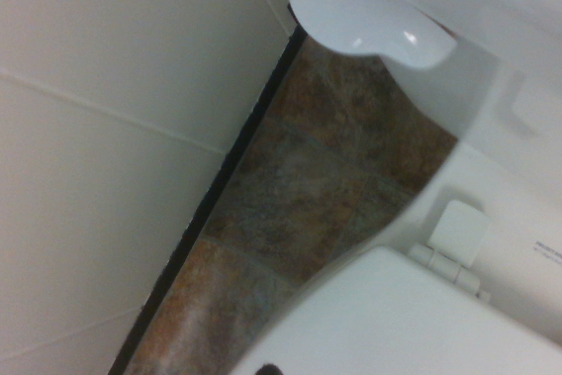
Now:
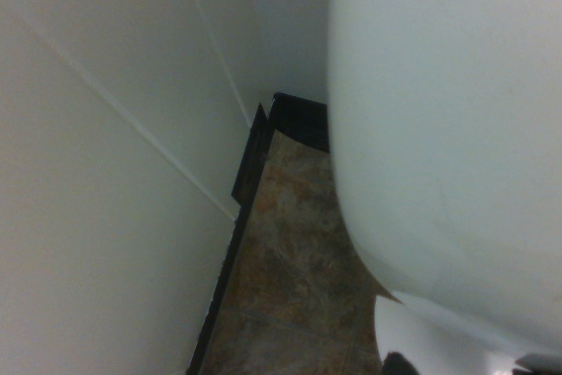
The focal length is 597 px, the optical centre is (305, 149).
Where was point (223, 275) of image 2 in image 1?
[271, 84]
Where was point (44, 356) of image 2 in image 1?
[95, 50]
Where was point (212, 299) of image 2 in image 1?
[257, 101]
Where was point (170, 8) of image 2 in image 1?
out of view
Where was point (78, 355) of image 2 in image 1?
[125, 70]
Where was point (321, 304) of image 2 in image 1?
[354, 134]
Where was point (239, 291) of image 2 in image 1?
[285, 107]
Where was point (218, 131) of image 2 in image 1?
out of view
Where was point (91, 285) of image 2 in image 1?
[141, 12]
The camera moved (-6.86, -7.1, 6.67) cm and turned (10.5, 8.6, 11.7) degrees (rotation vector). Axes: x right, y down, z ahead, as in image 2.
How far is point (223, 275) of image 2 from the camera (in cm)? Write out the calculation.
Match in image 1: (271, 84)
Lens distortion: small
Corrected for the turn = (271, 84) rotated by (-10.5, -8.6, -11.7) degrees = (179, 211)
Shift in y = 211 - 275 = -64 px
Pixels from centre = 211 - 149 = 62 px
Depth = (focal length · move down - pixels from centre · move ahead) / shift = (597 · (-7.1) - 62 · 6.67) / (-64) = (-4238.7 - 413.54) / (-64) = -4652.24 / (-64) = 72.7 cm
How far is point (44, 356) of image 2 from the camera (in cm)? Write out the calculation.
Match in image 1: (95, 50)
Lens distortion: small
Corrected for the turn = (95, 50) rotated by (-10.5, -8.6, -11.7) degrees = (-16, 214)
Shift in y = 214 - 356 = -142 px
Pixels from centre = 214 - 149 = 65 px
Depth = (focal length · move down - pixels from centre · move ahead) / shift = (597 · (-7.1) - 65 · 6.67) / (-142) = (-4238.7 - 433.55) / (-142) = -4672.25 / (-142) = 32.9 cm
